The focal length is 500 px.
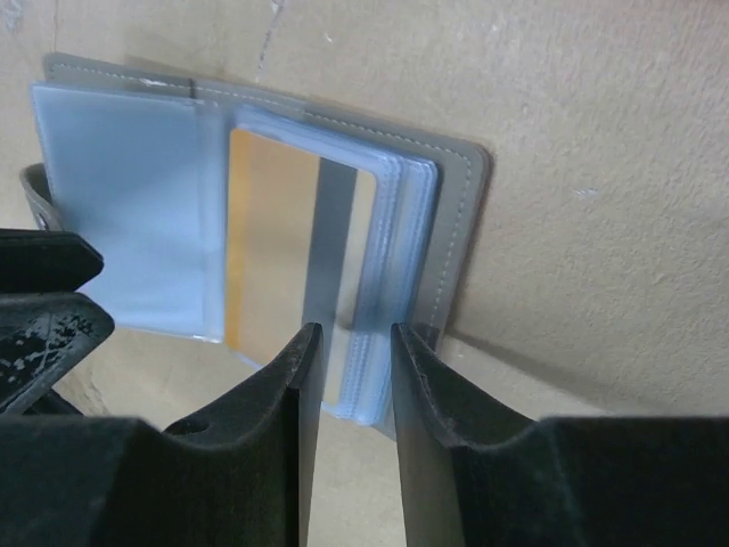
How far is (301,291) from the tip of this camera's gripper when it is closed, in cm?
2.8

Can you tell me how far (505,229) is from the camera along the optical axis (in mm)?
133

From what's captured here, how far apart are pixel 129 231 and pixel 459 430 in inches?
5.73

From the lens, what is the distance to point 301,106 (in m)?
0.152

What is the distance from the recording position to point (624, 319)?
125 mm

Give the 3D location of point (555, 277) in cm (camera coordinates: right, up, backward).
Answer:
(5.0, -0.1, -13.1)

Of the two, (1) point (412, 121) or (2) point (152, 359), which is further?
(2) point (152, 359)

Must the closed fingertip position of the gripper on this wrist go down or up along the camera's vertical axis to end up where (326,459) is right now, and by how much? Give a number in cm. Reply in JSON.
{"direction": "down", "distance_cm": 6.2}

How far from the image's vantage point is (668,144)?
4.22 inches

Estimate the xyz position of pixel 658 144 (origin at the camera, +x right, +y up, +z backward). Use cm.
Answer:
(6.4, 2.8, -10.8)

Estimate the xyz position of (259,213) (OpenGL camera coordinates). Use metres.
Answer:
(-0.035, 0.020, -0.164)

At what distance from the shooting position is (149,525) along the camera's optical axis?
3.7 centimetres

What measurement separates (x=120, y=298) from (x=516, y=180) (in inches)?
5.75

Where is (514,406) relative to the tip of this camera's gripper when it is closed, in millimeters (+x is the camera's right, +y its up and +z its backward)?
(49, -23, -2)

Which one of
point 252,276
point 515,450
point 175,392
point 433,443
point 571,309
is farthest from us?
point 175,392

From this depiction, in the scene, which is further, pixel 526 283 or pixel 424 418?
pixel 526 283

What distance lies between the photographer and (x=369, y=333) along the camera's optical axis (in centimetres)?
15.9

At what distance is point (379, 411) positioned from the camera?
0.174 m

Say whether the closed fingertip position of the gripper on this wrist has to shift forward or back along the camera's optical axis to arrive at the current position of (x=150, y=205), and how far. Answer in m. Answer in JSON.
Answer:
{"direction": "forward", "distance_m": 0.021}

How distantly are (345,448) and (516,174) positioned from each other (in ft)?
0.429

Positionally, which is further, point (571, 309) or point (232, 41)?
point (232, 41)

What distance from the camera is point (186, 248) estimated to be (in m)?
0.180

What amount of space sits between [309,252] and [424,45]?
69 millimetres

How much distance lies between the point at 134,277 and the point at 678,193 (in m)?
0.171

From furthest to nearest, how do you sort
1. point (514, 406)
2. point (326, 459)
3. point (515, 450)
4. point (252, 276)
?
1. point (326, 459)
2. point (252, 276)
3. point (514, 406)
4. point (515, 450)

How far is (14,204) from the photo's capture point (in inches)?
10.81
